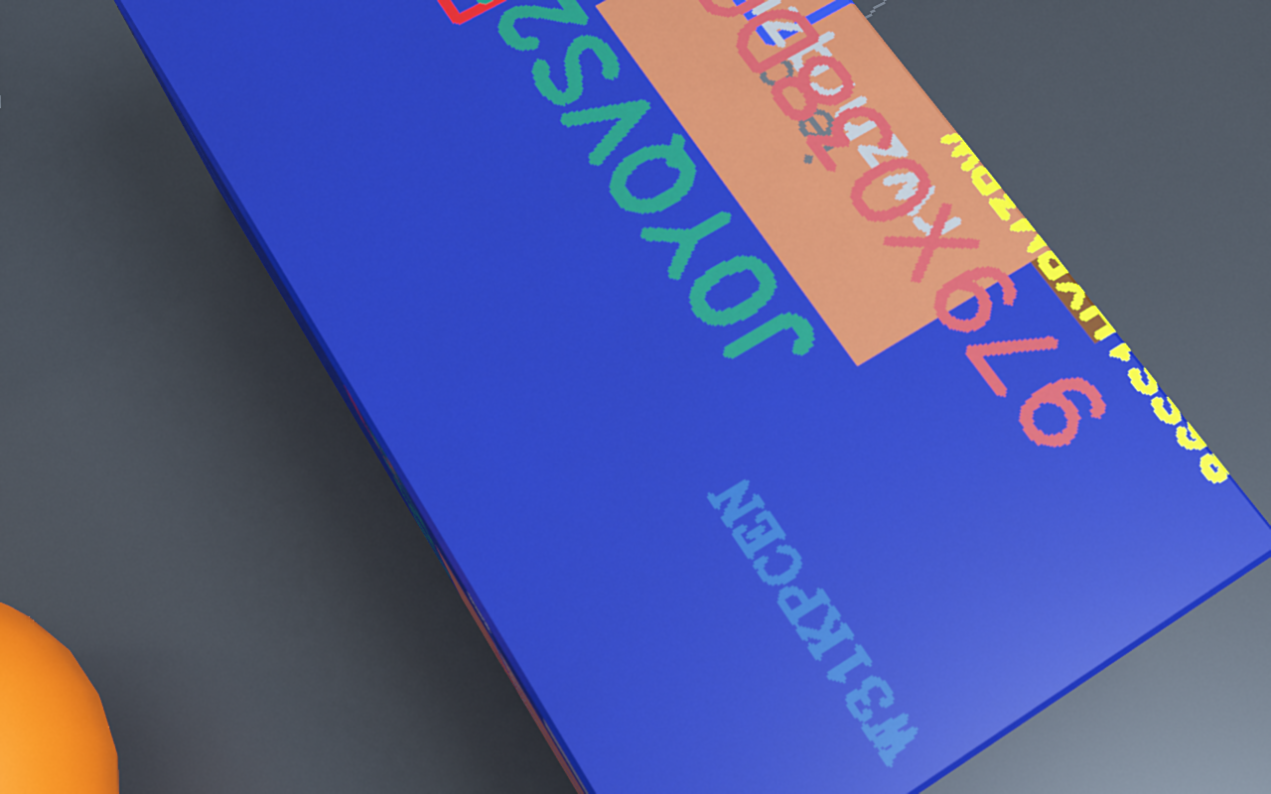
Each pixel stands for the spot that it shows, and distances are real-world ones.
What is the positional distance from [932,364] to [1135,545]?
1.37 inches

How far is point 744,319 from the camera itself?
0.20m

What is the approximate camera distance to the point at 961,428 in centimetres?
19.7

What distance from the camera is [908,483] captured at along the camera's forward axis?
0.638ft

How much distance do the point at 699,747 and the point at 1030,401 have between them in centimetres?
6.3

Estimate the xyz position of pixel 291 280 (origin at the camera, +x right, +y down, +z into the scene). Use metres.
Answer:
(-0.047, -0.016, 0.204)

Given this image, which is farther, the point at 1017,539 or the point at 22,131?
the point at 22,131

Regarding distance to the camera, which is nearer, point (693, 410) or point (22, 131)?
point (693, 410)

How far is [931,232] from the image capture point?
20.7 cm

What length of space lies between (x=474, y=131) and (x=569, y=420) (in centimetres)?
4.6

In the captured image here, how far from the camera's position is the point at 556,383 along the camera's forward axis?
199mm

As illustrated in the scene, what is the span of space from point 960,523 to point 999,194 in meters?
0.05

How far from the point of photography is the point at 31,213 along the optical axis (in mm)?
277

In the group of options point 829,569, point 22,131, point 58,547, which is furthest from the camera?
point 22,131

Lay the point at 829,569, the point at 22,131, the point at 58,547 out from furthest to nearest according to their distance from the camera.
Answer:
the point at 22,131, the point at 58,547, the point at 829,569

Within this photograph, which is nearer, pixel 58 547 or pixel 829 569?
pixel 829 569

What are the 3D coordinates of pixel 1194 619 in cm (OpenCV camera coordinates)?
(9.4, 3.7, 25.1)

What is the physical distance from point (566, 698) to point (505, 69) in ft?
0.30

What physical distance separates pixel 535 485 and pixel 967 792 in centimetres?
9.7

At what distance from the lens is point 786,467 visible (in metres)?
0.20

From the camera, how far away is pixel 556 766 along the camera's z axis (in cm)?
24.3

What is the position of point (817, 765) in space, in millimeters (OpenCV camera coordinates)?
(22, 45, 182)

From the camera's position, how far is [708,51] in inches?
8.54
